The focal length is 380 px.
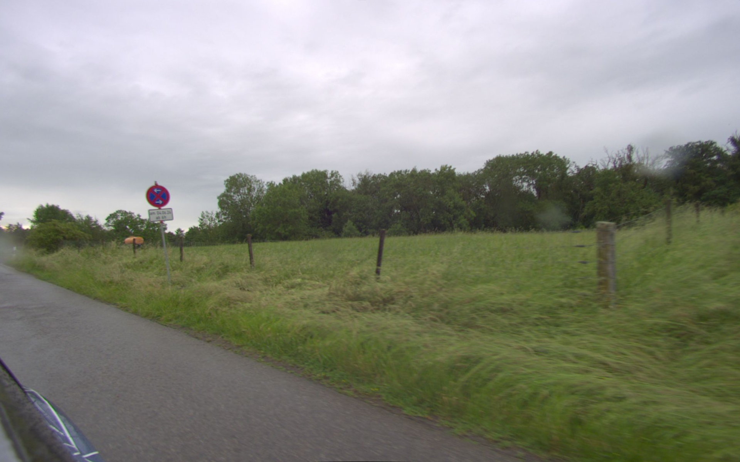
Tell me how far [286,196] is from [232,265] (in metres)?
65.2

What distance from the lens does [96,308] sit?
860cm

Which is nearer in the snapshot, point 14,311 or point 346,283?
point 346,283

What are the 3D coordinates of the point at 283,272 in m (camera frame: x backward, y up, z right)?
(-8.67, -0.95, -1.83)

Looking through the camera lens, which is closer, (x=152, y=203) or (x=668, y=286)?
(x=668, y=286)

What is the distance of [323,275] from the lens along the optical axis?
318 inches

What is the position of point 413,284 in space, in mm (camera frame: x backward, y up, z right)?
(-6292, -867, 801)

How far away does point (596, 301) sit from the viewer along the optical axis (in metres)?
4.89

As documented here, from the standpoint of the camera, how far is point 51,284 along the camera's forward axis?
1402 centimetres

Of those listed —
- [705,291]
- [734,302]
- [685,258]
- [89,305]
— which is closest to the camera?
[734,302]

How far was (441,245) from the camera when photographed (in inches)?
500

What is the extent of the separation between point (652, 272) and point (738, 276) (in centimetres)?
83

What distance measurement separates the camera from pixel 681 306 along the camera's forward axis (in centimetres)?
428

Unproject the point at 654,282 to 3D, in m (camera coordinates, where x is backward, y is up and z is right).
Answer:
(-4.98, -0.66, 3.75)

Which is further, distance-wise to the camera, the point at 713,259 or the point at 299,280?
the point at 299,280

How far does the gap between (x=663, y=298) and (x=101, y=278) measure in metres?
12.8

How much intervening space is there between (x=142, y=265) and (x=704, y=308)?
15984mm

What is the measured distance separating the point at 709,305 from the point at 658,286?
494 mm

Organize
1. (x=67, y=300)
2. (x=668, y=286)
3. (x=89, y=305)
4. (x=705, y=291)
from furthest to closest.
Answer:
(x=67, y=300) → (x=89, y=305) → (x=668, y=286) → (x=705, y=291)

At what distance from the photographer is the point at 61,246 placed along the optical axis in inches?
1007

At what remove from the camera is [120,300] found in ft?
30.1

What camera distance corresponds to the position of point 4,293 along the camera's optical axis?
11.3 metres

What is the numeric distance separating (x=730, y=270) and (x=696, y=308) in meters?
1.39
